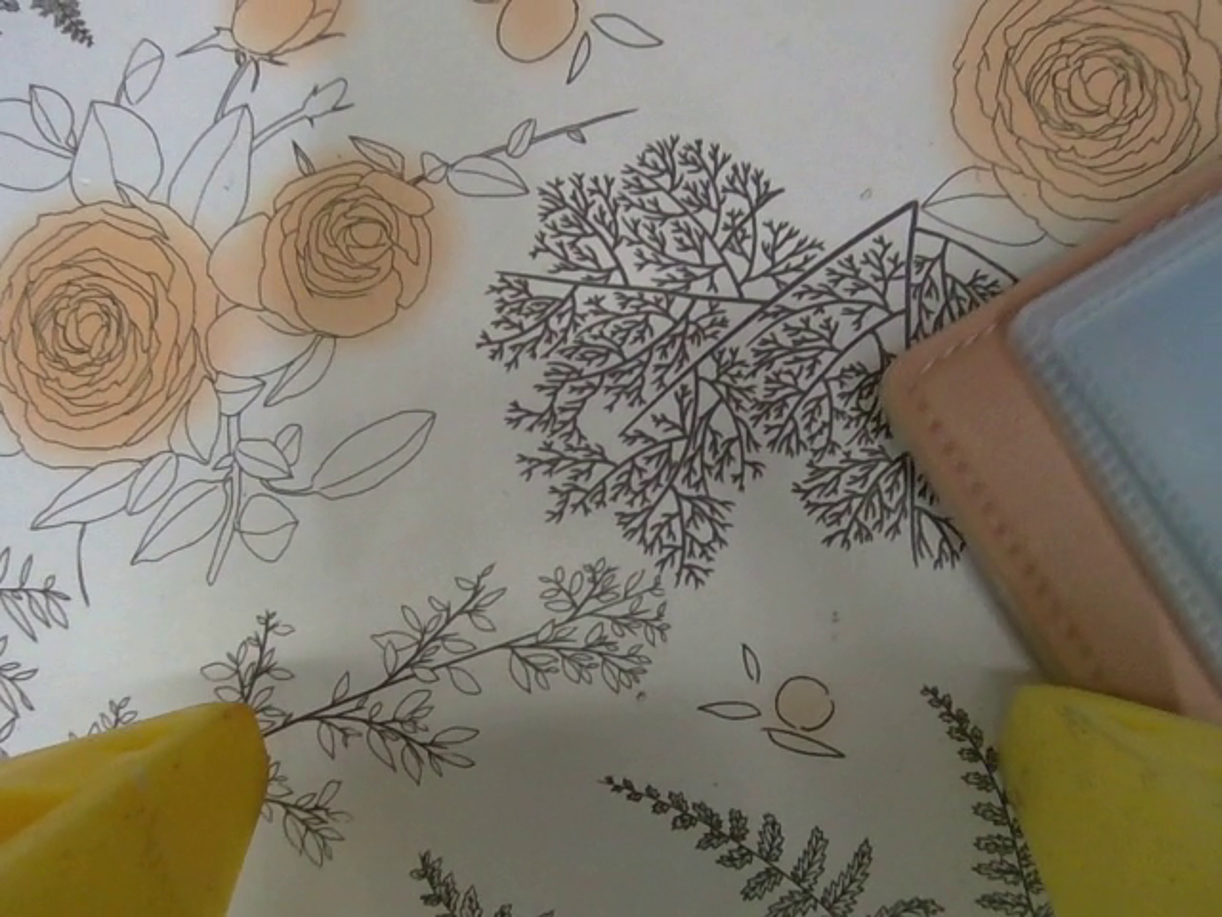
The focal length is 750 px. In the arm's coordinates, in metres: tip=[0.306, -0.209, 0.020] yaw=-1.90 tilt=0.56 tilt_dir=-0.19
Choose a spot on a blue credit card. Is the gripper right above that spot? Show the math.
Blue credit card: at (1121, 344)
Going straight down, the gripper lands at: (635, 720)
Error right in the picture ≈ 0.059 m
Error up in the picture ≈ 0.046 m
Picture right, in the arm's axes = (cos(yaw), sin(yaw)) = (cos(-1.90), sin(-1.90)) = (-0.323, -0.946)
Picture up, in the arm's axes = (-sin(yaw), cos(yaw)) = (0.946, -0.323)
Move = error right × picture right + error up × picture up = 0.059 × (-0.323, -0.946) + 0.046 × (0.946, -0.323) = (0.024, -0.071) m
Target = tip + move = (0.306, -0.209) + (0.024, -0.071) = (0.330, -0.280) m
Distance to move = √(0.024² + (-0.071)²) = 0.075 m
Lined up (within 0.02 m)? 0.075 ≥ 0.02, so no
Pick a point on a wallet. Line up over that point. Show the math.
Wallet: at (1058, 415)
Going straight down, the gripper lands at: (635, 720)
Error right in the picture ≈ 0.053 m
Error up in the picture ≈ 0.037 m
Picture right, in the arm's axes = (cos(yaw), sin(yaw)) = (cos(-1.90), sin(-1.90)) = (-0.323, -0.946)
Picture up, in the arm's axes = (-sin(yaw), cos(yaw)) = (0.946, -0.323)
Move = error right × picture right + error up × picture up = 0.053 × (-0.323, -0.946) + 0.037 × (0.946, -0.323) = (0.018, -0.062) m
Target = tip + move = (0.306, -0.209) + (0.018, -0.062) = (0.324, -0.271) m
Distance to move = √(0.018² + (-0.062)²) = 0.065 m
Lined up before the move (within 0.02 m)? 0.065 ≥ 0.02, so no
